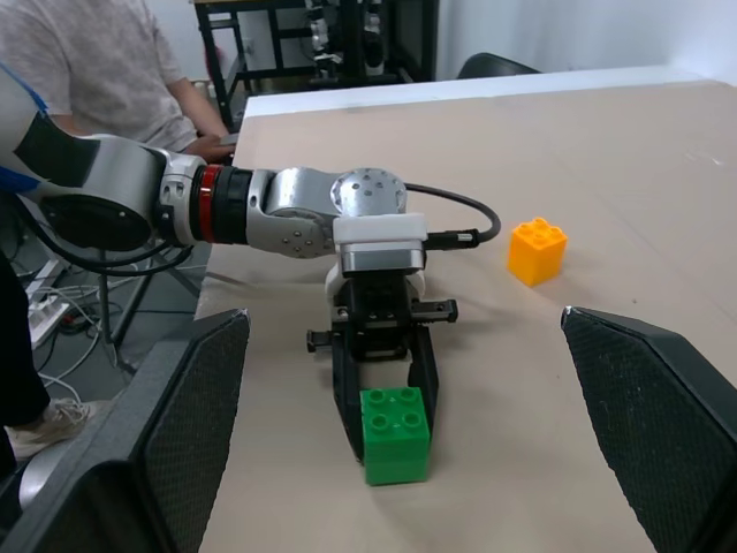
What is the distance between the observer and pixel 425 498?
0.757 ft

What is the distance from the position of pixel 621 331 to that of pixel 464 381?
8.49 inches

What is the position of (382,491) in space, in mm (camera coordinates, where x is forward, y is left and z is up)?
(235, -11, -112)

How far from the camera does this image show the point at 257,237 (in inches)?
12.81

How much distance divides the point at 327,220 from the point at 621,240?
0.273m

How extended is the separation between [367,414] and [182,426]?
0.169m

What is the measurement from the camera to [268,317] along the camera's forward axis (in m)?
0.345

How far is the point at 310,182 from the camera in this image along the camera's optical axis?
320 mm

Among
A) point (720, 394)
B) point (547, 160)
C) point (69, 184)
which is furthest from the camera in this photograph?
point (547, 160)

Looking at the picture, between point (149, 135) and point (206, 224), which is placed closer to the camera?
point (206, 224)

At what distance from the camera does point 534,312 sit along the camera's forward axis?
335 mm

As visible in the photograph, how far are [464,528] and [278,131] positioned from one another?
1.947 feet

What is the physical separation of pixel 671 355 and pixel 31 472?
0.421 m

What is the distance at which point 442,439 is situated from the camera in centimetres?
25.6

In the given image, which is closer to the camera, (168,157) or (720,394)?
(720,394)

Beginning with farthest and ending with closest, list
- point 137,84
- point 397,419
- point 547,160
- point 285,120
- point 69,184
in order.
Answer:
point 137,84
point 285,120
point 547,160
point 69,184
point 397,419

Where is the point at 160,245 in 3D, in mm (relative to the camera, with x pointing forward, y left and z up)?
(343, 153, 23)

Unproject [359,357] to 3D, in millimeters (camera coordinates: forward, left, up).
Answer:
(301, 1, -54)

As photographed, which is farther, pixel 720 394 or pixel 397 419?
pixel 397 419

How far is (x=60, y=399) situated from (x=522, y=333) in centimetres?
117.4

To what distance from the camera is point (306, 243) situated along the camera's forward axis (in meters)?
0.326

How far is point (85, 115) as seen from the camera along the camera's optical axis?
0.965 m

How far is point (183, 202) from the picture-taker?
316 mm
